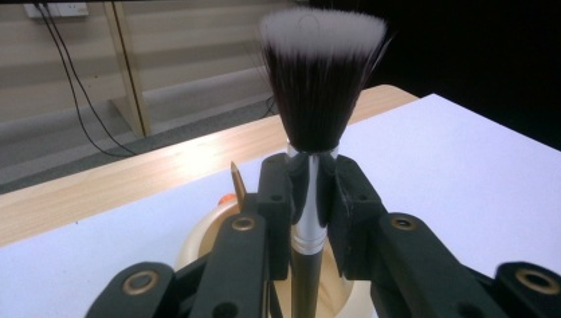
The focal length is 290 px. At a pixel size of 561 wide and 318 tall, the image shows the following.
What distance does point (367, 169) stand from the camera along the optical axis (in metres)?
0.363

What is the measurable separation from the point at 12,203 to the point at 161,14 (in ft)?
3.757

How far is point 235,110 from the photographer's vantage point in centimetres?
181.7

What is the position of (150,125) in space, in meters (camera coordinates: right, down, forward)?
(-0.652, -0.169, 1.461)

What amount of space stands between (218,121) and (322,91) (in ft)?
5.498

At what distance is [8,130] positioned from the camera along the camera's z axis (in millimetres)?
1128

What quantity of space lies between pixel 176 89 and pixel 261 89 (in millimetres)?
616

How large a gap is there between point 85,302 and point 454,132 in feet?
1.659

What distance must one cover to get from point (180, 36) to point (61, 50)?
0.462 metres

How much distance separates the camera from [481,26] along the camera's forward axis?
0.865m

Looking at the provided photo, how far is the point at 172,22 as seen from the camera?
1.254 meters

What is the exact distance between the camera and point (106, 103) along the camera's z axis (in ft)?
4.130

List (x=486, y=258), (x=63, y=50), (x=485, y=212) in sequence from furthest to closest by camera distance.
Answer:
(x=63, y=50) → (x=485, y=212) → (x=486, y=258)

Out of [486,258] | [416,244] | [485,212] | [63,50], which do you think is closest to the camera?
[416,244]

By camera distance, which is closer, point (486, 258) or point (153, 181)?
point (486, 258)

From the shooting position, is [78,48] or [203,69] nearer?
[78,48]

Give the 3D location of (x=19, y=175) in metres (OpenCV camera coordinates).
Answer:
(-1.080, 0.067, 1.191)

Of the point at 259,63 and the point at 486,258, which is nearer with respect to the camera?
the point at 486,258

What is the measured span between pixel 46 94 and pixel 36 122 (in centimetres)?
17.7

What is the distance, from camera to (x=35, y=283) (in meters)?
0.215

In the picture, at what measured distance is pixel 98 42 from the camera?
1.107 meters

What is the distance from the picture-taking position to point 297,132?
82 millimetres

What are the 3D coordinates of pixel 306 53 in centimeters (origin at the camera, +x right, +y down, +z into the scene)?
(0.6, -2.5, 7.0)
